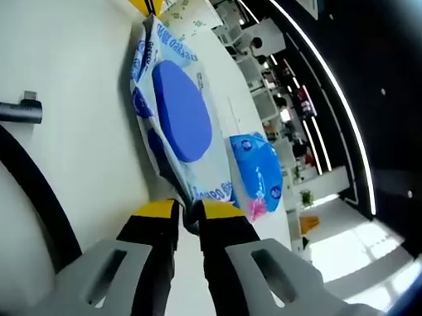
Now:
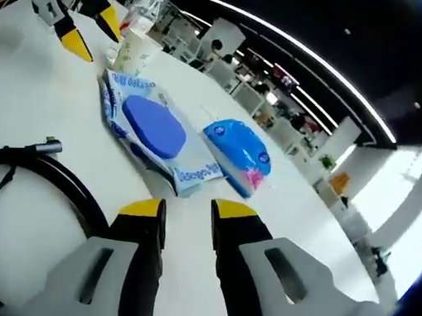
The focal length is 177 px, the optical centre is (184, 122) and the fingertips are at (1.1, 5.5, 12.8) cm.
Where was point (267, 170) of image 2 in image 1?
[273, 208]
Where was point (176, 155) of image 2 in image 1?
[195, 161]
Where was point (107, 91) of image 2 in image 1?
[144, 42]
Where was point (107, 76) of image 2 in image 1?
[151, 24]
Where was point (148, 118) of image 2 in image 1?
[179, 99]
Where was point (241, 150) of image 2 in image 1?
[257, 174]
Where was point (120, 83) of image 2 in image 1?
[162, 39]
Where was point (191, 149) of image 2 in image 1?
[213, 158]
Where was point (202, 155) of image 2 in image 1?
[221, 170]
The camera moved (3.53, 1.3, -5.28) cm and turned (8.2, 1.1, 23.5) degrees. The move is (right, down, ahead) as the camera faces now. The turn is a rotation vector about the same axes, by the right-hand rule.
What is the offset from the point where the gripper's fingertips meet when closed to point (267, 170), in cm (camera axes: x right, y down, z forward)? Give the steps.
Same point in image 1: (273, 208)
Lens distortion: too large to triangulate
Depth ≈ 26.5 cm
Right of the camera ≈ 13.9 cm
Down from the camera ≈ 8.0 cm
From the fingertips = (right, down, depth) − fingertips = (13.9, 8.0, 26.5) − (1.1, 5.5, 12.8) = (12.8, 2.5, 13.7) cm
Between the fingers? no
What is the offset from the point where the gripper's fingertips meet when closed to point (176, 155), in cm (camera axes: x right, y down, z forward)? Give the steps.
Same point in image 1: (195, 161)
Lens distortion: small
With the camera's turn undone = (195, 161) rotated by (-8.2, -1.1, -23.5) degrees = (213, 180)
Shift in x = 213 − 176 = 37 px
Pixels from centre = 213 − 184 = 29 px
Depth = (focal length × move right − pixels from centre × move ahead) / shift = (177 × 3.53 − 29 × (-5.28)) / 37 = (624.81 − (-153.12)) / 37 = 777.93 / 37 = 21.0 cm
Right of the camera ≈ -1.1 cm
Down from the camera ≈ 4.0 cm
From the fingertips = (right, down, depth) − fingertips = (-1.1, 4.0, 21.0) − (1.1, 5.5, 12.8) = (-2.2, -1.5, 8.2) cm
Between the fingers? no
